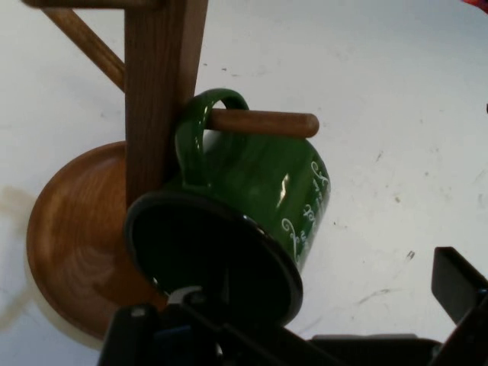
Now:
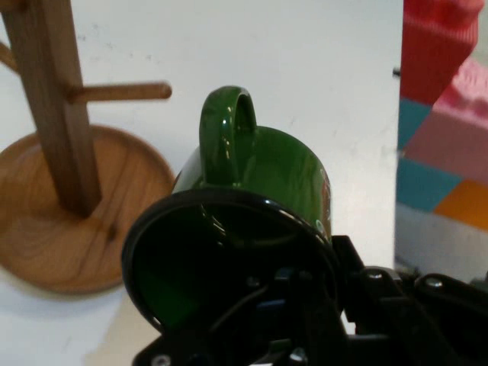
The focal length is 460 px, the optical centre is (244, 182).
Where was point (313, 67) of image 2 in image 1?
[399, 98]
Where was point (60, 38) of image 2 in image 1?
[190, 46]
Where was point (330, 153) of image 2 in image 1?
[422, 198]
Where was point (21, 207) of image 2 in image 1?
[82, 233]
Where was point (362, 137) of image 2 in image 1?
[457, 182]
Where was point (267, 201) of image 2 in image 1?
moved
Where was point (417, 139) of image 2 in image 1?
hidden
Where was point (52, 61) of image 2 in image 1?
[177, 74]
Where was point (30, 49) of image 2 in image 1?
[152, 56]
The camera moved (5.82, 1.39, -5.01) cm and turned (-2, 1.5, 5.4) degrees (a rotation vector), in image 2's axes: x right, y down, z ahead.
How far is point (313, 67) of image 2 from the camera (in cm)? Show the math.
In image 1: (399, 98)
Lens distortion: small
With the camera's turn undone = (399, 98) rotated by (2, -1.5, -5.4) degrees = (378, 68)
Shift in x = 378 − 313 = 65 px
Pixels from centre = 378 − 244 = 134 px
Depth = (focal length × move right − pixels from centre × move ahead) / shift = (460 × 5.82 − 134 × (-5.01)) / 65 = (2677.2 − (-671.34)) / 65 = 3348.54 / 65 = 51.5 cm
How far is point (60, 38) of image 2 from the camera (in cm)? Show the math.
In image 1: (190, 46)
Lens distortion: small
With the camera's turn undone = (190, 46) rotated by (2, -1.5, -5.4) degrees = (164, 34)
Shift in x = 164 − 60 = 104 px
Pixels from centre = 164 − 244 = -80 px
Depth = (focal length × move right − pixels from centre × move ahead) / shift = (460 × 5.82 − (-80) × (-5.01)) / 104 = (2677.2 − 400.8) / 104 = 2276.4 / 104 = 21.9 cm
